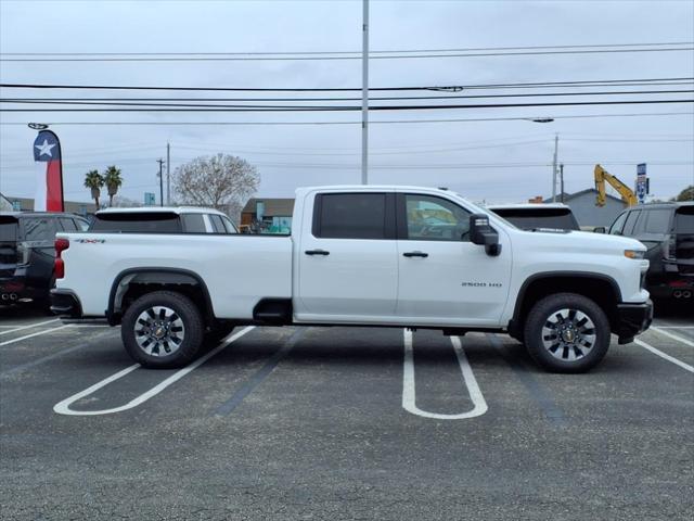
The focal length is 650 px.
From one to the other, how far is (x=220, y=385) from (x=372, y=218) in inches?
94.2

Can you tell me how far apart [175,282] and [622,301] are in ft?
15.8

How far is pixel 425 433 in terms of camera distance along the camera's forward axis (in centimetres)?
508

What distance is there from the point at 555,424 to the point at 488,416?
21.6 inches

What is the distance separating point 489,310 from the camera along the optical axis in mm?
6965

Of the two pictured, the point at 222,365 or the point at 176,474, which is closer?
the point at 176,474

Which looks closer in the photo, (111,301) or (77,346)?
(111,301)

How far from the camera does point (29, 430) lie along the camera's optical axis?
206 inches

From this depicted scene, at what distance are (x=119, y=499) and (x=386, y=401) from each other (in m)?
2.72

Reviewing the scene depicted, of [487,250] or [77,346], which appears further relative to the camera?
[77,346]

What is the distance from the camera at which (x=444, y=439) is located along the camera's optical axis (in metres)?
4.95

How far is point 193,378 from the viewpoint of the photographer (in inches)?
276

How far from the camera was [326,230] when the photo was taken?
7.18 m

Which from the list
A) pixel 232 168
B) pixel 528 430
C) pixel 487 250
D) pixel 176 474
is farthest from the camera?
pixel 232 168

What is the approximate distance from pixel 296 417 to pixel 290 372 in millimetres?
1679

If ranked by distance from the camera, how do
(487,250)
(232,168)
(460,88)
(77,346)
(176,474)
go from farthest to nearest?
(232,168), (460,88), (77,346), (487,250), (176,474)

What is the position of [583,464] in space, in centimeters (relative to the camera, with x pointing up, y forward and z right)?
(-139, 445, 161)

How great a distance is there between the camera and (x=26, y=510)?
3.76 metres

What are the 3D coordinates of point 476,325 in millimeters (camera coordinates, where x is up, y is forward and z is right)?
(-692, 7000, 1390)

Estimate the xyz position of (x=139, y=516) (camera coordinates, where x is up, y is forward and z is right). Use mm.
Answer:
(-1445, 3691, -1175)

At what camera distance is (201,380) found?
22.6 feet

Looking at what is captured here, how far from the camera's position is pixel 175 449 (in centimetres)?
475

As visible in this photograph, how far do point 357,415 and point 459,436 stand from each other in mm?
965
